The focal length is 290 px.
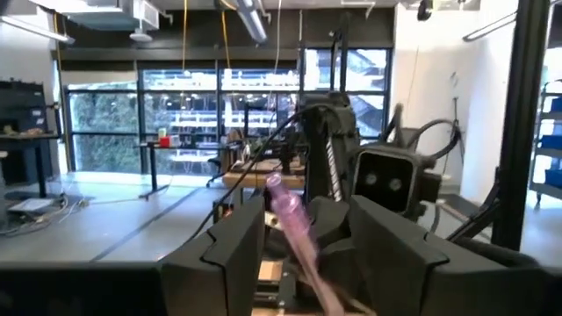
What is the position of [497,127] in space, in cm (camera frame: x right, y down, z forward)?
(258.9, -40.2, 339.6)

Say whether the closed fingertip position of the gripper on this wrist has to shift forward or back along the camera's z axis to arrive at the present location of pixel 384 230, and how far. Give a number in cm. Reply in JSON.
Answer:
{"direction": "back", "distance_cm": 3.3}

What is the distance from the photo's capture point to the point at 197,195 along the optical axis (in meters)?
4.235

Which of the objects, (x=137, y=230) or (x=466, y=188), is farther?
(x=466, y=188)

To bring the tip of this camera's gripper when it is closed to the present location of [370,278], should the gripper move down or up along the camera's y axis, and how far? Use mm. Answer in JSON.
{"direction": "down", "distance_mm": 17}

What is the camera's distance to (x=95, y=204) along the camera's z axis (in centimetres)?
375.6

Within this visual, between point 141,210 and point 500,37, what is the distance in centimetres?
482.5

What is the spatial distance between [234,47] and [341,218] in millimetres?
4083

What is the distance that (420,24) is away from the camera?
3.676 m

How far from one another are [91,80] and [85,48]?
451mm

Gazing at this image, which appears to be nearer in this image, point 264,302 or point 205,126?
point 264,302

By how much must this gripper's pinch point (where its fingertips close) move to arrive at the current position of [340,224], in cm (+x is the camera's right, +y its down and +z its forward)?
(2.5, 1.9, 6.2)

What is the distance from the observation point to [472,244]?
0.164 m

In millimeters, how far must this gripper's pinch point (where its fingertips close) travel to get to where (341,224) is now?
71

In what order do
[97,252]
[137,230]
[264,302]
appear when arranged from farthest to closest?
[137,230] → [97,252] → [264,302]

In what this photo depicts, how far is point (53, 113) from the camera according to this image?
12.223ft

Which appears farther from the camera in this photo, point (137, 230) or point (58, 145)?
point (58, 145)

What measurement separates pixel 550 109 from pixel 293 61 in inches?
124.72

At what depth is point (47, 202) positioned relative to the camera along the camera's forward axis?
339.6 cm

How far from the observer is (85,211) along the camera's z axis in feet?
11.368

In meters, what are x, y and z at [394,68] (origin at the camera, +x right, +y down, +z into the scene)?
(1.502, -1.250, 3.803)

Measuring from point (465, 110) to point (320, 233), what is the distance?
4413 millimetres

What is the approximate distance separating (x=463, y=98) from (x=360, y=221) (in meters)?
4.434

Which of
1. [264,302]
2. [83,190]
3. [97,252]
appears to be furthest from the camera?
[83,190]

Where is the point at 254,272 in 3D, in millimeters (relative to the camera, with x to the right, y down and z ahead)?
(-9, 33, 85)

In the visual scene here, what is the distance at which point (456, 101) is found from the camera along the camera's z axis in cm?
376.7

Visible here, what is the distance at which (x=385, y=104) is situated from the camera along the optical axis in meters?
3.963
